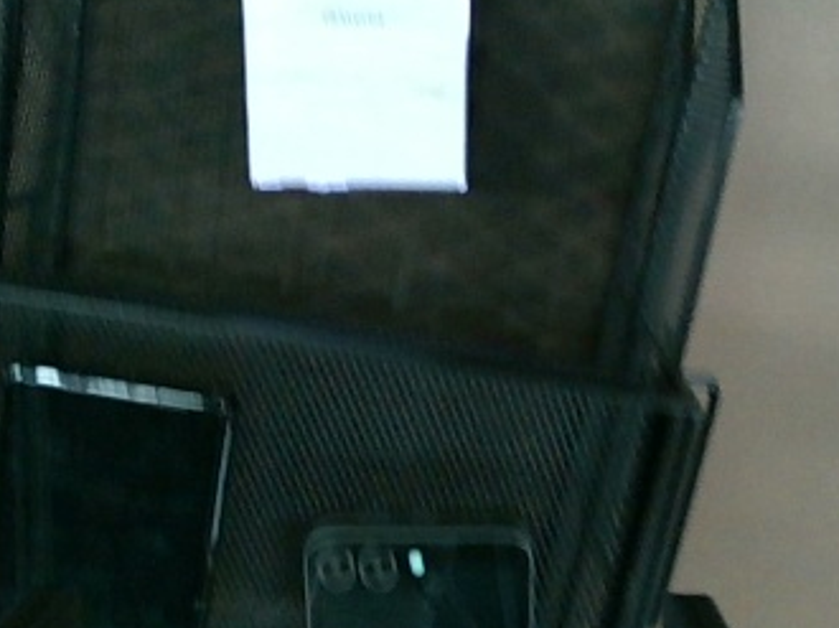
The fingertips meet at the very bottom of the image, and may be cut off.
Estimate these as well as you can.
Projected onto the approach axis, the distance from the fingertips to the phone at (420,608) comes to 0.246 m.
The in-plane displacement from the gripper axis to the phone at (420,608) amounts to 0.002 m to the right and 0.120 m down.
